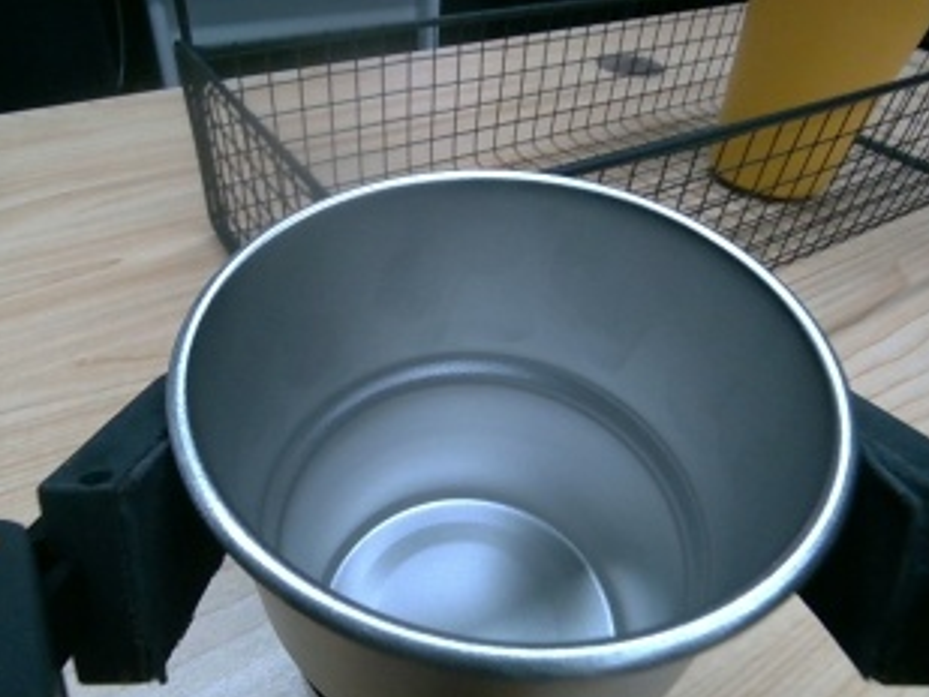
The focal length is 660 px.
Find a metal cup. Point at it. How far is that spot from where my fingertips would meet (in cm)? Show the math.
Where the fingertips would meet: pixel (476, 401), depth ≈ 11.4 cm
Metal cup: pixel (512, 410), depth ≈ 11.9 cm
Ahead = object depth − fingertip depth = 11.9 − 11.4 = 0.5 cm
Right of the fingertips ≈ 0.7 cm
Down from the fingertips ≈ 0.2 cm
Straight-line distance = √(ahead² + right² + down²) = √(0.5² + 0.7² + 0.2²) = 0.9 cm
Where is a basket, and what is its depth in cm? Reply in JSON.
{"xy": [380, 103], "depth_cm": 39.6}
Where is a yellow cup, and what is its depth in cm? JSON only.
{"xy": [825, 46], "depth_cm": 27.1}
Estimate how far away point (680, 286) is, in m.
0.090
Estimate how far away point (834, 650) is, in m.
0.160
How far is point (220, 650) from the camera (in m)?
0.154
